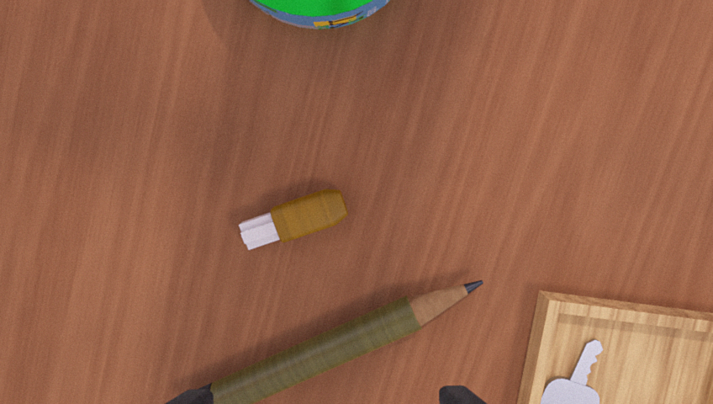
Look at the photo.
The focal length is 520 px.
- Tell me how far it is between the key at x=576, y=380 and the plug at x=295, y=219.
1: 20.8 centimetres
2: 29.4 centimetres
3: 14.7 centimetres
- 3
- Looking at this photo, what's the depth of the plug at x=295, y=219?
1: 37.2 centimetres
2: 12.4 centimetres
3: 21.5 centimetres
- 3
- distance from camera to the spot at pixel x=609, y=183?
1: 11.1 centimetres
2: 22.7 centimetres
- 2
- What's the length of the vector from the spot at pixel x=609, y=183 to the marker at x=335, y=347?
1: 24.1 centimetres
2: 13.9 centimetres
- 2
